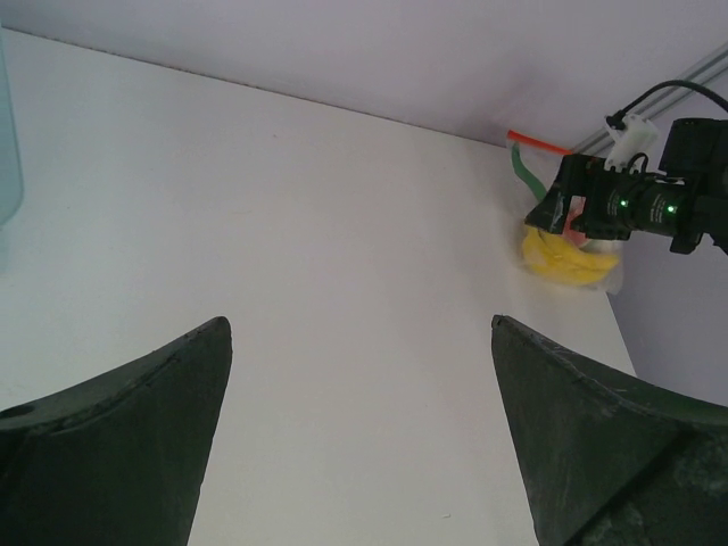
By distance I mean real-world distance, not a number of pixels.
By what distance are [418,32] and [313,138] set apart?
18.0 cm

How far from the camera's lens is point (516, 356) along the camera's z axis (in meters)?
0.125

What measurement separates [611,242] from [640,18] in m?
0.314

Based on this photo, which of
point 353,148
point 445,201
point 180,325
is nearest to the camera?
point 180,325

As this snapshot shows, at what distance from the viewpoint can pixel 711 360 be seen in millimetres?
697

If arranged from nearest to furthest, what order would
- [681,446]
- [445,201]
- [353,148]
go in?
1. [681,446]
2. [353,148]
3. [445,201]

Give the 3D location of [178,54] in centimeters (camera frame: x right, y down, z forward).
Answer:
(-21.6, -25.1, 50.0)

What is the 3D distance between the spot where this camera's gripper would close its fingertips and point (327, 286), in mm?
348

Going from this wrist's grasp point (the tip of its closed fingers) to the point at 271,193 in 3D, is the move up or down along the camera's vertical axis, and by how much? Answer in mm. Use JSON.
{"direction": "up", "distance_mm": 110}

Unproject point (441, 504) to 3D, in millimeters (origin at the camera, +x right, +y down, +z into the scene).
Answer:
(79, 243, 464)

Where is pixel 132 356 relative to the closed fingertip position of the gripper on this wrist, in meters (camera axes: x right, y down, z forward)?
(-0.197, 0.052, 0.224)

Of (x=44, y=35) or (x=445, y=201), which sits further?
(x=445, y=201)

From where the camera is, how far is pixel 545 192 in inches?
28.55

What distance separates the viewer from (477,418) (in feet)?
1.740

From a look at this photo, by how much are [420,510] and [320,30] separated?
536 millimetres

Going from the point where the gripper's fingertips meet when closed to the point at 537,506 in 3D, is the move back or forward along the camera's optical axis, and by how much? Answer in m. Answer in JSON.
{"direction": "back", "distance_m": 0.038}

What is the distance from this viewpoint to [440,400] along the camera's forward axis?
51.3 centimetres

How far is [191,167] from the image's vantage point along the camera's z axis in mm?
467

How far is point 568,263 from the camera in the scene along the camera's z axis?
0.651 metres

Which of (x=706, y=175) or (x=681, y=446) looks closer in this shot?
(x=681, y=446)

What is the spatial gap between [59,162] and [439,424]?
1.529ft

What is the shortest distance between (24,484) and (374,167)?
573mm

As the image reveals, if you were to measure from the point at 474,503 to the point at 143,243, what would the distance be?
43.8cm

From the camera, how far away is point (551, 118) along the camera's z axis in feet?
2.487

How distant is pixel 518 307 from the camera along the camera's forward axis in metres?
0.642

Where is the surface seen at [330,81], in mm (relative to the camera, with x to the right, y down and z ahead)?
(-49, -255, 584)

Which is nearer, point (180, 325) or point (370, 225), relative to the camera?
point (180, 325)
